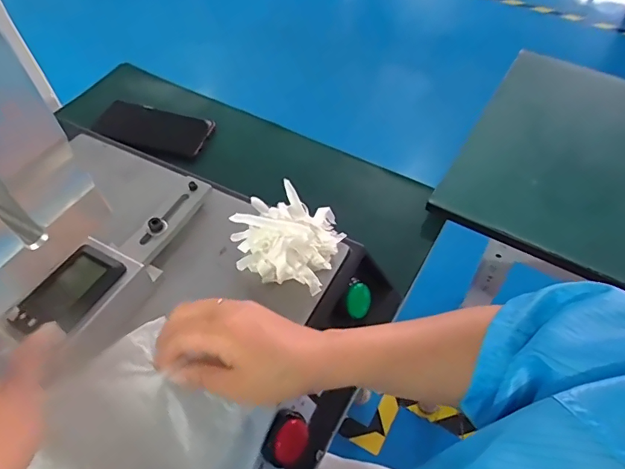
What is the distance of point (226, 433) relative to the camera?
0.35 metres

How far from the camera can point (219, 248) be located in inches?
18.07

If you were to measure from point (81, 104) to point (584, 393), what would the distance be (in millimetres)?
731

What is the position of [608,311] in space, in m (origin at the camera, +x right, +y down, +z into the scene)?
(0.202, 0.053, 0.301)

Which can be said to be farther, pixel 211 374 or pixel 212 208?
pixel 212 208

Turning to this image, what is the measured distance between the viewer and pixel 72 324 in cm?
37.6

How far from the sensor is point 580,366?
26.9 cm

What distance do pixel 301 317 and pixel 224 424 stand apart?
0.11m

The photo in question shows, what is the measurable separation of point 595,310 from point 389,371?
0.16 metres

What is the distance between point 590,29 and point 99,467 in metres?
2.42

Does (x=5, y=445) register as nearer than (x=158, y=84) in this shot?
Yes

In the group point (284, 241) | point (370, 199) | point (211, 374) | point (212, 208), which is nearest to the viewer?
point (211, 374)

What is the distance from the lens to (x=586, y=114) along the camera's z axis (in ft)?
2.17

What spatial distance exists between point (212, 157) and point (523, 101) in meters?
0.47

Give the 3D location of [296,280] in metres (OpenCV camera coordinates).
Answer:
(-0.014, 0.042, 0.420)

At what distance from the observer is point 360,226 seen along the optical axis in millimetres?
641

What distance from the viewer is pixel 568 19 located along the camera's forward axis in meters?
1.94

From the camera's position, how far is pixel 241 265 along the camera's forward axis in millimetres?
439

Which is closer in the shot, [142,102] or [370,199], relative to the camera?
[370,199]

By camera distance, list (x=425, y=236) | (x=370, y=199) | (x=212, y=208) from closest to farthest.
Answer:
(x=212, y=208)
(x=425, y=236)
(x=370, y=199)

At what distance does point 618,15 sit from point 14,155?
250.7 cm

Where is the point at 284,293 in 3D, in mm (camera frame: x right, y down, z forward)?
(-25, 53, 421)

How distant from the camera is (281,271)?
1.353 ft
